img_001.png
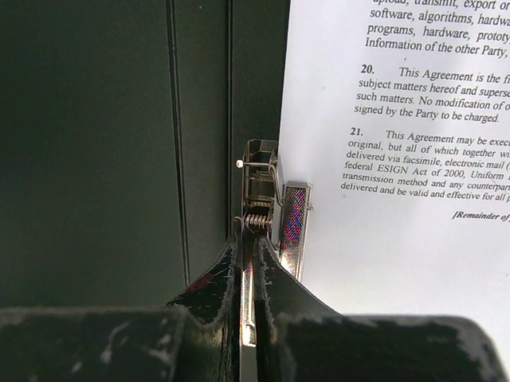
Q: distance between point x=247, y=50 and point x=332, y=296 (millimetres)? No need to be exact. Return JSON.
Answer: {"estimate_mm": 154}
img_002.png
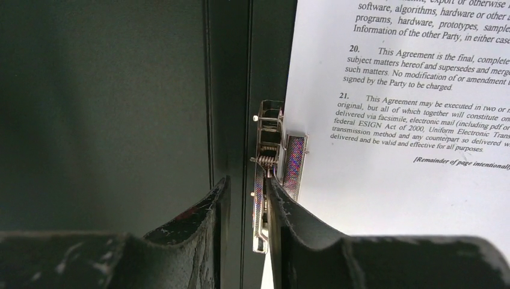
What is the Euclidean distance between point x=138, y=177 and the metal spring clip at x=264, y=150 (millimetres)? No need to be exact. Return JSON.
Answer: {"estimate_mm": 84}
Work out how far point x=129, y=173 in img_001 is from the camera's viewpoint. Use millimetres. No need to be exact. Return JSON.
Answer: {"estimate_mm": 222}
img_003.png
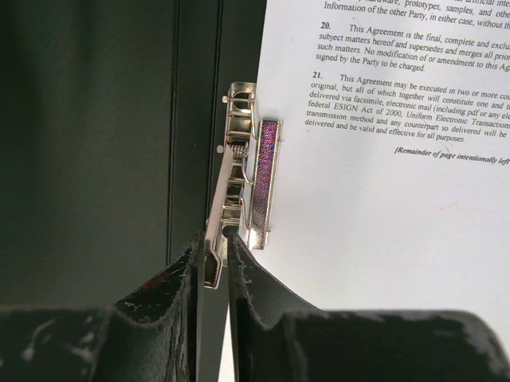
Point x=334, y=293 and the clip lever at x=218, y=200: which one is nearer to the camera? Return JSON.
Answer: {"estimate": "clip lever at x=218, y=200"}
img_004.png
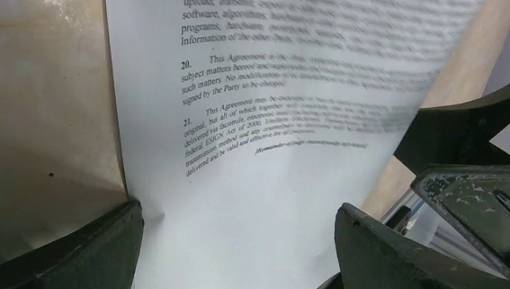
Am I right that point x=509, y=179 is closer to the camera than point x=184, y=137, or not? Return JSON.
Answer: {"estimate": false}
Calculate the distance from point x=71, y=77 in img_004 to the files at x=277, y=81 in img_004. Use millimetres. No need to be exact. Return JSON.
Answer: {"estimate_mm": 95}
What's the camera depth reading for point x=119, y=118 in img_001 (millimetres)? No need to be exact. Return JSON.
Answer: {"estimate_mm": 209}
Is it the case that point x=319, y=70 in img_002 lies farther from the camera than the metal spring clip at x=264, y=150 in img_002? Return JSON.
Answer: {"estimate": false}
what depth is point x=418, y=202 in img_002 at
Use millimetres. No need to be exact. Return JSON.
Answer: {"estimate_mm": 152}
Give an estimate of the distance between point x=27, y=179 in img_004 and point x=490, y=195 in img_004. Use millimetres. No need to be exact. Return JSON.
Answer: {"estimate_mm": 187}
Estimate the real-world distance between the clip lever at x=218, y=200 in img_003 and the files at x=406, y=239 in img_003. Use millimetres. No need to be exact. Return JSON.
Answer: {"estimate_mm": 102}
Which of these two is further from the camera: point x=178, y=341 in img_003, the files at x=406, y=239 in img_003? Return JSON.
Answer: {"estimate": "files at x=406, y=239 in img_003"}
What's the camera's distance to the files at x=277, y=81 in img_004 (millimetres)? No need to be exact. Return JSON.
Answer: {"estimate_mm": 179}
